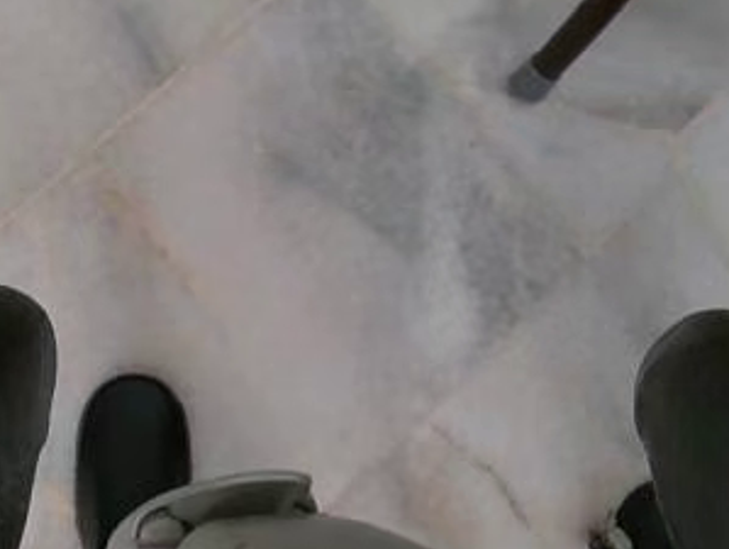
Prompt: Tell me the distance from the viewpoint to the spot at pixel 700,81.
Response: 0.714 m

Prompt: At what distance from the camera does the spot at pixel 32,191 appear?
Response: 0.605 m

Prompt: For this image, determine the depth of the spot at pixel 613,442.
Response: 0.681 m

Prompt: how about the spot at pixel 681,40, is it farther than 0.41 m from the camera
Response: yep

